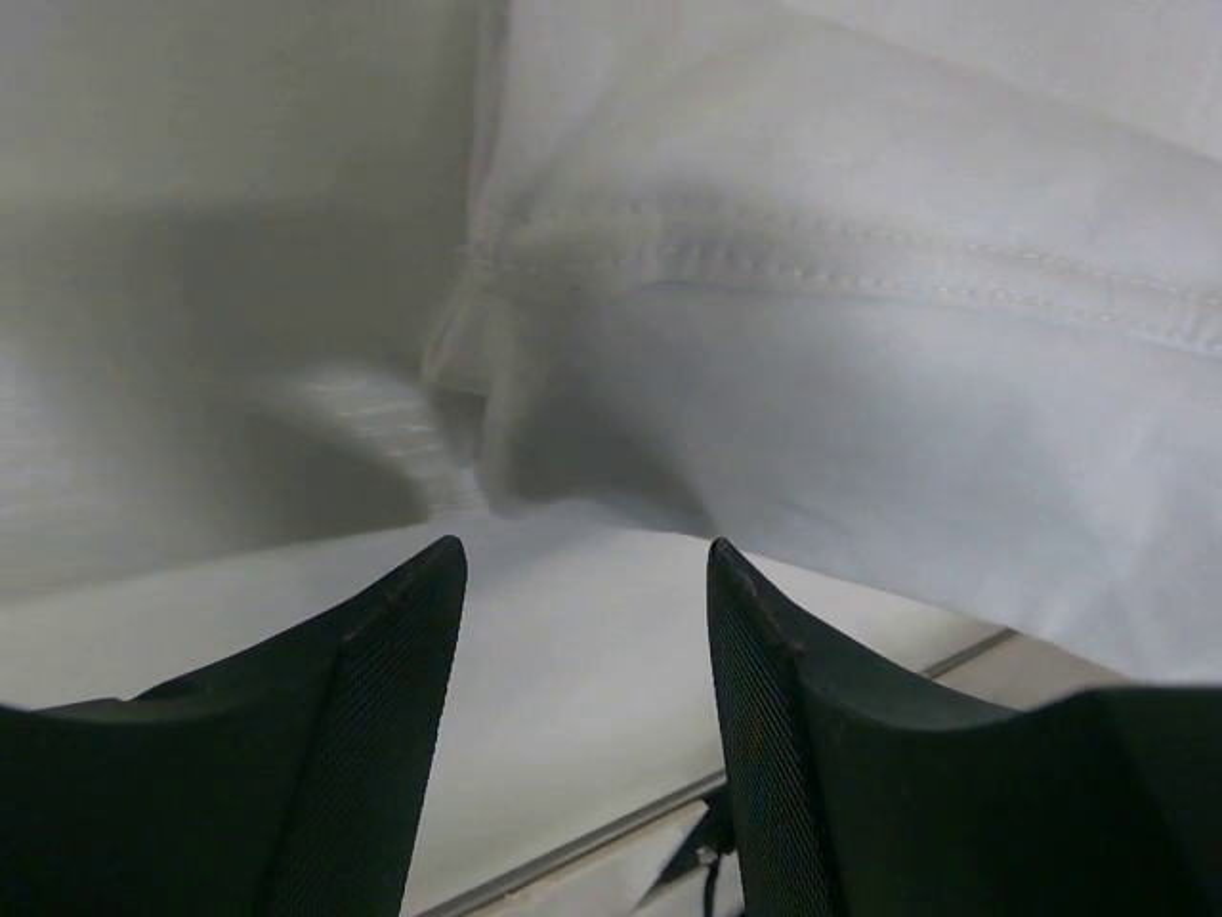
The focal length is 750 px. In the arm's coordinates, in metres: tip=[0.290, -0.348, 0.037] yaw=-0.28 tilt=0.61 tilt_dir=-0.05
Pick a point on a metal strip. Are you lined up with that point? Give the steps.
Metal strip: pixel (554, 860)
Spot straight below the gripper: (526, 485)
Offset right in the picture ≈ -0.005 m, ignoring height (the point only appears right of the landing spot because of the viewpoint)
Offset up in the picture ≈ -0.222 m
Picture right, in the arm's axes = (cos(yaw), sin(yaw)) = (cos(-0.28), sin(-0.28)) = (0.961, -0.276)
Picture up, in the arm's axes = (-sin(yaw), cos(yaw)) = (0.276, 0.961)
Move = offset right × picture right + offset up × picture up = -0.005 × (0.961, -0.276) + (-0.222) × (0.276, 0.961) = (-0.066, -0.212) m
Goal = tip + move = (0.290, -0.348) + (-0.066, -0.212) = (0.224, -0.560) m
Distance to move = √((-0.066)² + (-0.212)²) = 0.222 m
Lined up (within 0.02 m)? 0.222 ≥ 0.02, so no
